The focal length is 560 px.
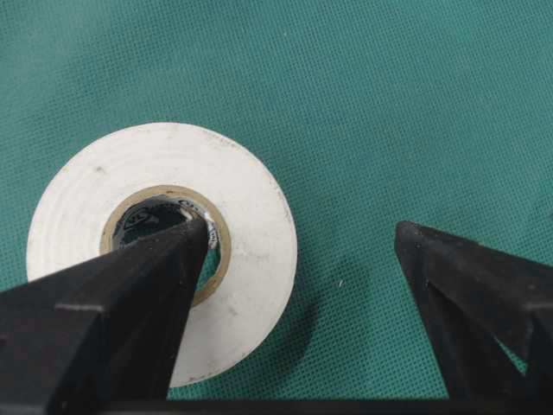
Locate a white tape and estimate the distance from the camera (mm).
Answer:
(257,242), 160 mm

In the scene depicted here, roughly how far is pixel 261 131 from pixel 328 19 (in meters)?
0.049

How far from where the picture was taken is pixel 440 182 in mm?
191

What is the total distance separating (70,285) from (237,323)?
0.065 metres

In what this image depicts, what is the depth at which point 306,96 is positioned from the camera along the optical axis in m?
0.192

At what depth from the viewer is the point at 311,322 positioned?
0.177 m

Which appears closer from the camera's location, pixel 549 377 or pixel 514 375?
pixel 549 377

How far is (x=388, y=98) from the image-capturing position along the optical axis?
19.5 centimetres

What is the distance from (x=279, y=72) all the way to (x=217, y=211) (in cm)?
6.0

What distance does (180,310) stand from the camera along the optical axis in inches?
5.21

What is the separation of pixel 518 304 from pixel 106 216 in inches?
4.17

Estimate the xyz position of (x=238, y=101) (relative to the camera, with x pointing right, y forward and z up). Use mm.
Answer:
(-12, 188, 38)

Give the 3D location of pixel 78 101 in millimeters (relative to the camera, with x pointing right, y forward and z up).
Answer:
(-63, 181, 37)

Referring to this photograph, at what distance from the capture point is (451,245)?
12.1 centimetres

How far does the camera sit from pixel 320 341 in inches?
6.92

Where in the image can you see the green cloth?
(388, 104)

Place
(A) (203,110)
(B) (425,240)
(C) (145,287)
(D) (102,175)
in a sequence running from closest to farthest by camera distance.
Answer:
(C) (145,287) → (B) (425,240) → (D) (102,175) → (A) (203,110)

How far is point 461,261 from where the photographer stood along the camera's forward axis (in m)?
0.111

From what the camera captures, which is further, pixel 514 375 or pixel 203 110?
pixel 203 110
